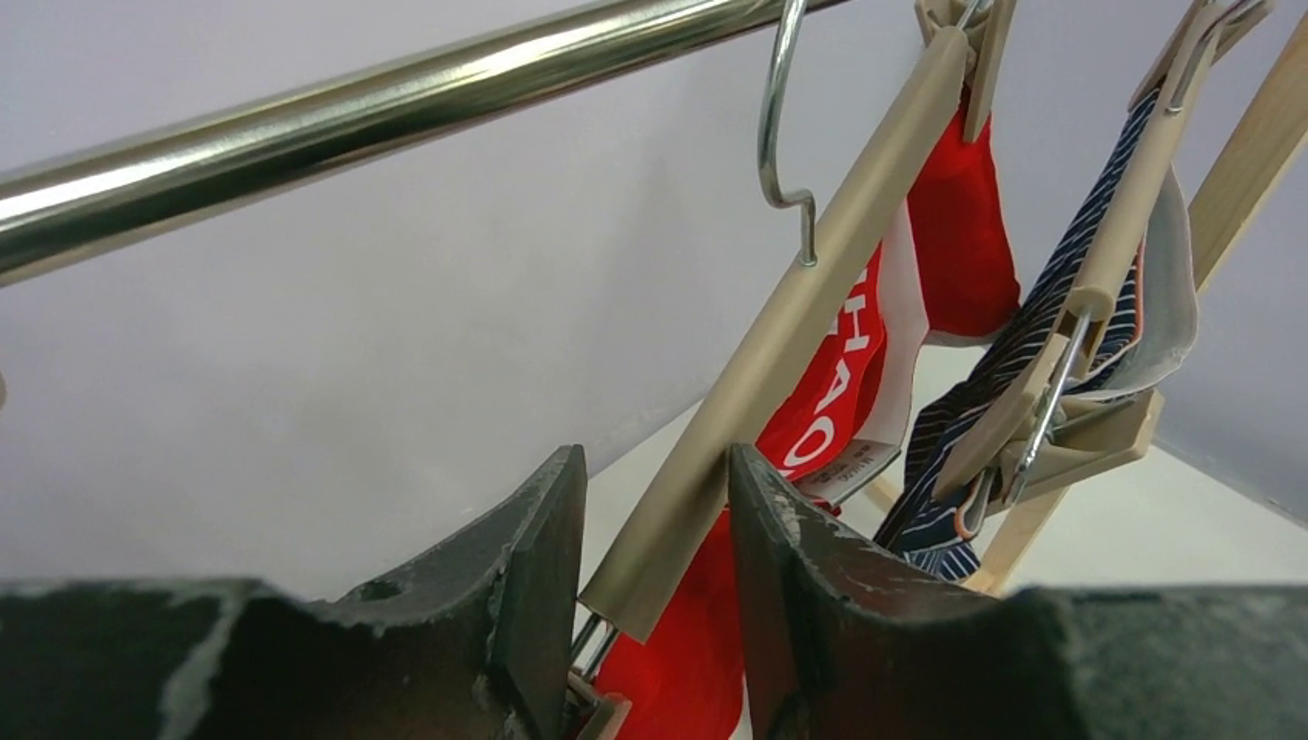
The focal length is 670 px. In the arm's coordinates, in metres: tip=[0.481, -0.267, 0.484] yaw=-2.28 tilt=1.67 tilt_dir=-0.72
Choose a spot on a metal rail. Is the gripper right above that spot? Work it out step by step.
Metal rail: pixel (93, 201)
Going straight down, the gripper lands at: (655, 455)
Offset right in the image: about -0.049 m
Offset up in the image: about -0.032 m, ignoring height (the point only appears above the landing spot because of the viewpoint)
Image right, in the arm's axes = (cos(yaw), sin(yaw)) = (cos(-2.28), sin(-2.28)) = (-0.651, -0.759)
Image up, in the arm's axes = (-sin(yaw), cos(yaw)) = (0.759, -0.651)
Move = offset right * image right + offset up * image up = -0.049 * (-0.651, -0.759) + (-0.032) * (0.759, -0.651) = (0.008, 0.058) m
New position = tip + move = (0.481, -0.267) + (0.008, 0.058) = (0.489, -0.209) m
Distance to move = sqrt(0.008^2 + 0.058^2) = 0.059 m
Lined up (within 0.02 m)? 0.059 >= 0.02, so no
